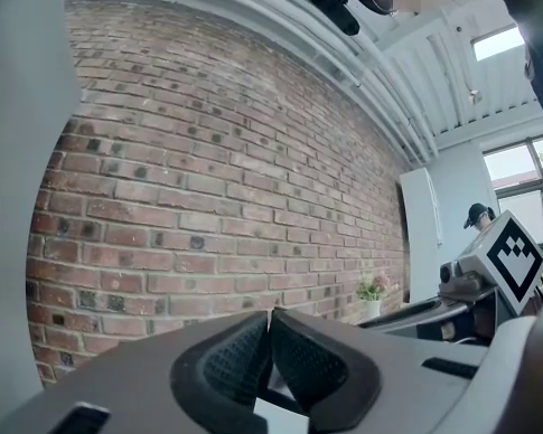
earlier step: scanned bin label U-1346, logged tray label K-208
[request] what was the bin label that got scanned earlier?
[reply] it was U-1346
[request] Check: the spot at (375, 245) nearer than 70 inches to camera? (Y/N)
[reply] Y.
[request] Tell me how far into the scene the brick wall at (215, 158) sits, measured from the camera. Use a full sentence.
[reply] The distance from the camera to the brick wall at (215, 158) is 21.3 inches.
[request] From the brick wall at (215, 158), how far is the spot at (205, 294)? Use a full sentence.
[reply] A straight line from the brick wall at (215, 158) to the spot at (205, 294) would be 17.0 inches long.
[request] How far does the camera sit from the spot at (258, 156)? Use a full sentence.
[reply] Seen from the camera, the spot at (258, 156) lies at a depth of 25.2 inches.
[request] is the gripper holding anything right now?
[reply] no, the dark jaws look closed together with nothing clearly held between them.
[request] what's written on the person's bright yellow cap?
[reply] the cap is dark, not yellow
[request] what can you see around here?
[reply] there's a brick wall, a plant with pink flowers in a white pot, a person in a dark cap, a black and white marker, a window and a white ceiling with pipes.
